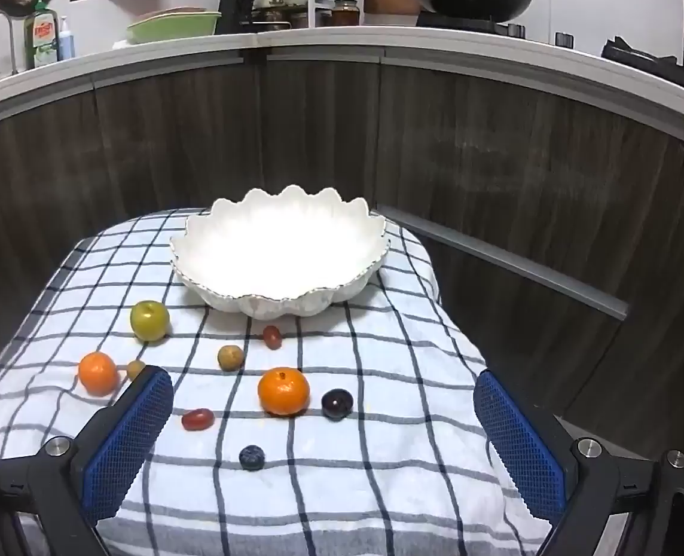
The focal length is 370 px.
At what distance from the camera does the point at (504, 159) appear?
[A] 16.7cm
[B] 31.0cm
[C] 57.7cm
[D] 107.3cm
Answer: [C] 57.7cm
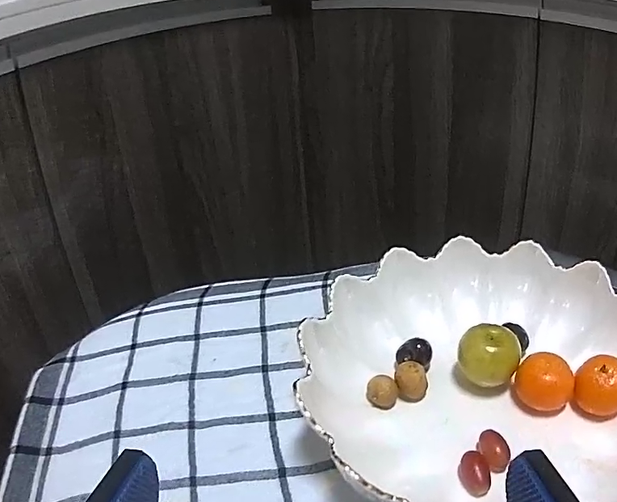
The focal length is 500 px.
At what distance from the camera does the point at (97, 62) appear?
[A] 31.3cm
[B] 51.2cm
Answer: [B] 51.2cm
